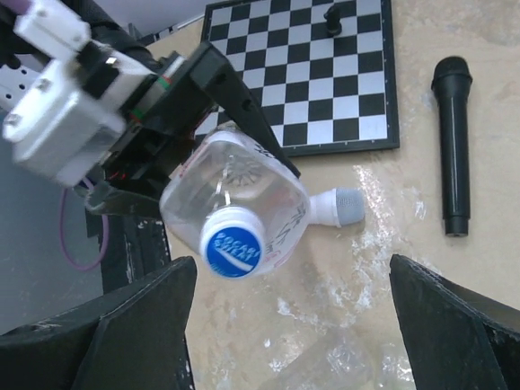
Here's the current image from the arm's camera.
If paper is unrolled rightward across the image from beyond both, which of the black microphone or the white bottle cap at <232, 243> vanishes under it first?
the white bottle cap
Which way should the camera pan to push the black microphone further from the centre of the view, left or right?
left
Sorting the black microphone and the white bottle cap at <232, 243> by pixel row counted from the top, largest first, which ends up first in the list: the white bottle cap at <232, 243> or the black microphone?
the white bottle cap
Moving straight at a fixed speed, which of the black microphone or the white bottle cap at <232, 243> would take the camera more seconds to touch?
the black microphone
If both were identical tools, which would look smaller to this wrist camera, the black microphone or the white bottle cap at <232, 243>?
the black microphone
